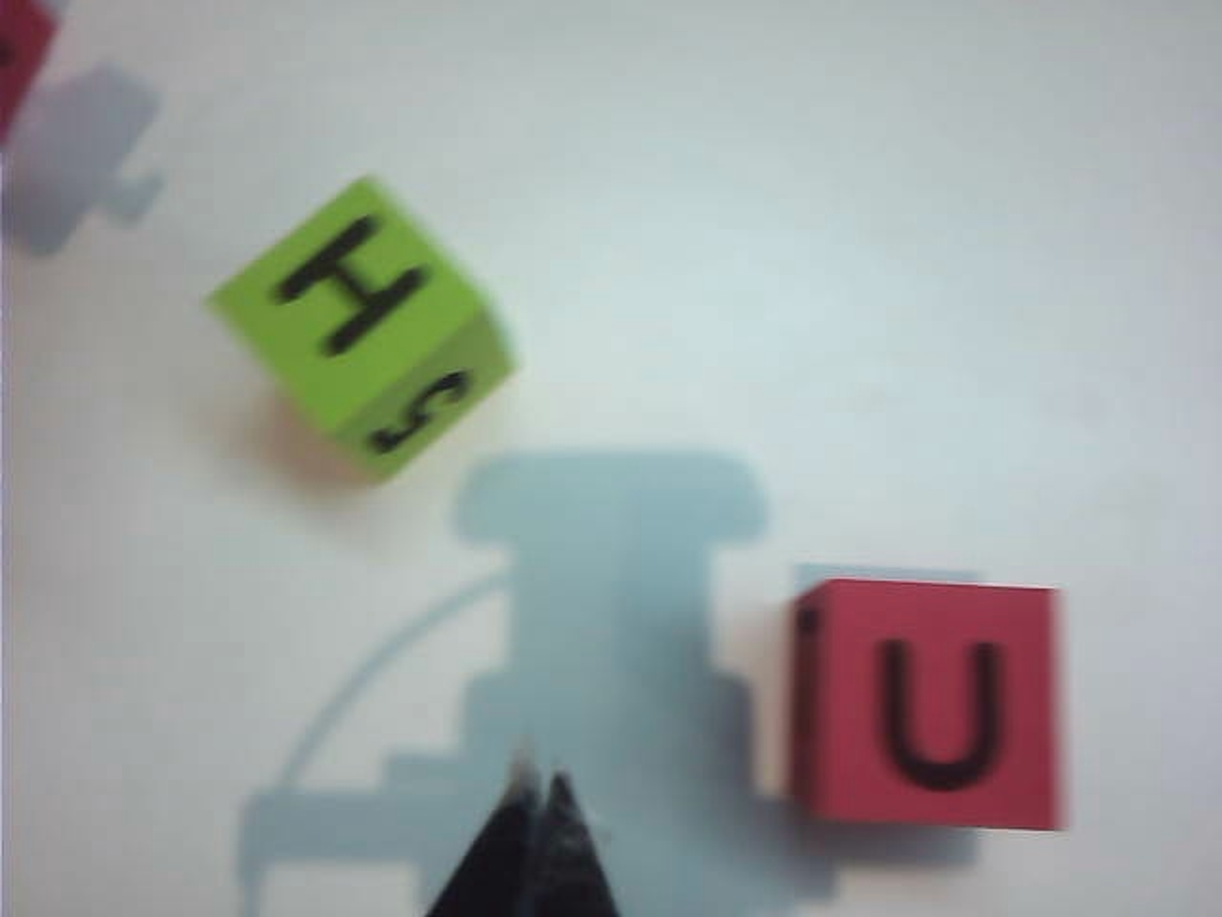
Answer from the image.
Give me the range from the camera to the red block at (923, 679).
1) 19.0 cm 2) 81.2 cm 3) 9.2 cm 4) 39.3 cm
1) 19.0 cm
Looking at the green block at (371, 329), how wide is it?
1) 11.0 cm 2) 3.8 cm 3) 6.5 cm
3) 6.5 cm
